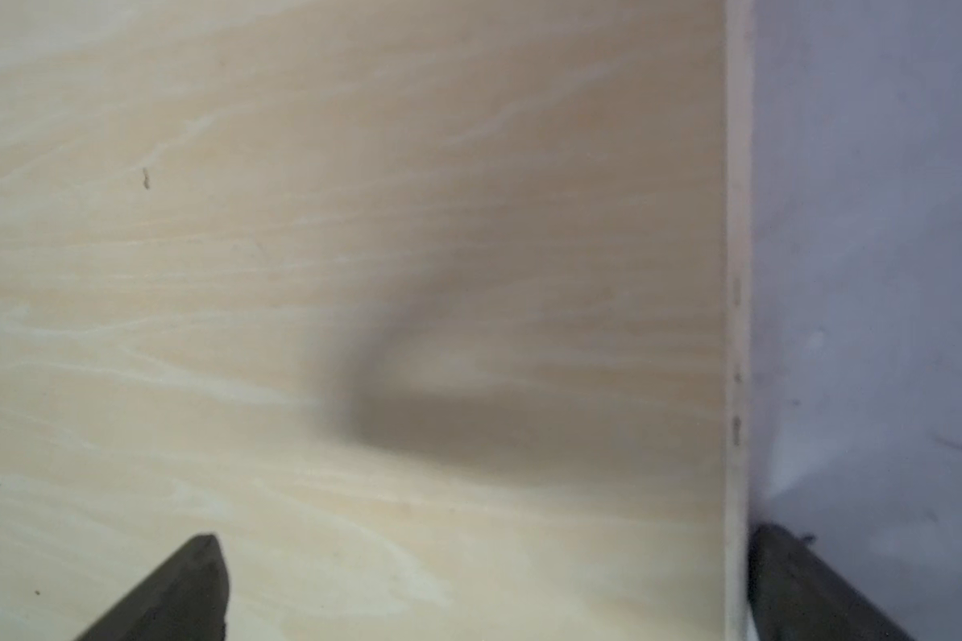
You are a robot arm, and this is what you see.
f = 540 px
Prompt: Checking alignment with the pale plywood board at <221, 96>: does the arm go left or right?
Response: Left!

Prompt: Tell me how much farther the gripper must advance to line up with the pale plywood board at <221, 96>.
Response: Close to 5 cm.

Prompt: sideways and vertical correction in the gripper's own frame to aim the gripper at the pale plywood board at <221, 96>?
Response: It's 5 cm to the left and 6 cm up in the gripper's frame.

